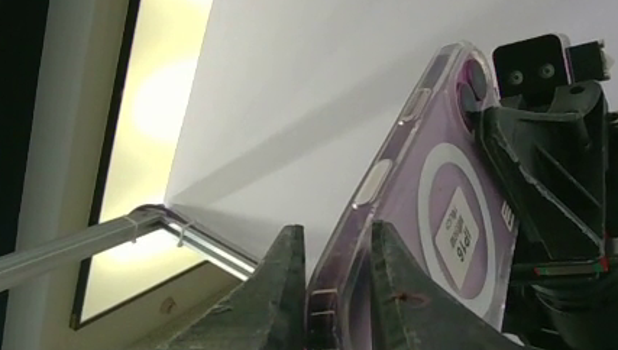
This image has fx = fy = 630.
1. Please report the distance between the lens and pixel (25, 305). In millimeters, please.
2611
2. Between pixel (252, 305) and pixel (3, 311), what's the distance? In millimeters, please.
2771
3. Report the depth value at pixel (599, 210). In millimeters, please.
252
